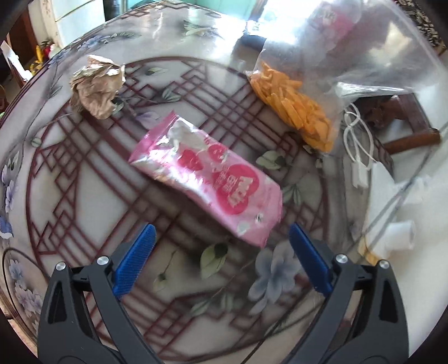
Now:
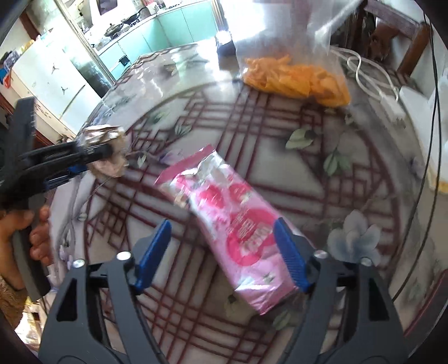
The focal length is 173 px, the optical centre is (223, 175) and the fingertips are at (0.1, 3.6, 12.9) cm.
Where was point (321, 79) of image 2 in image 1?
[316, 120]
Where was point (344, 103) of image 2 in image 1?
[323, 149]
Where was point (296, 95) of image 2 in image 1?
[288, 122]
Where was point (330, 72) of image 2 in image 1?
[329, 120]
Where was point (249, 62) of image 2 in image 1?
[264, 67]
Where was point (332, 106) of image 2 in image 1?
[312, 146]
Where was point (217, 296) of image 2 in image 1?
[149, 271]
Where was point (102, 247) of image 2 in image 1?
[48, 183]
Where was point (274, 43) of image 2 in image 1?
[296, 64]
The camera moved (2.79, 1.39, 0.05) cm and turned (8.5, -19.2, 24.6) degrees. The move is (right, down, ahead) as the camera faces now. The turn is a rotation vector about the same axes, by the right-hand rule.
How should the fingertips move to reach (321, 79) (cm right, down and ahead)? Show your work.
In image 1: (316, 120)
Lens distortion: too large to triangulate
Depth ≈ 16.5 cm
Right of the camera ≈ 12.2 cm
Down from the camera ≈ -12.0 cm
Offset = (right, down, depth) - fingertips = (12.2, -12.0, 16.5) - (0.1, 3.6, 12.9) = (12.1, -15.6, 3.6) cm
If I closed now, would that point be between the fingertips? no
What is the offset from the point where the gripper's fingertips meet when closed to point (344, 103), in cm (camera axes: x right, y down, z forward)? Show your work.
In image 1: (323, 149)
Lens distortion: too large to triangulate
Depth ≈ 17.2 cm
Right of the camera ≈ 16.2 cm
Down from the camera ≈ -9.6 cm
Offset = (right, down, depth) - fingertips = (16.2, -9.6, 17.2) - (0.1, 3.6, 12.9) = (16.1, -13.2, 4.3) cm
If I closed now, would that point be between the fingertips? no
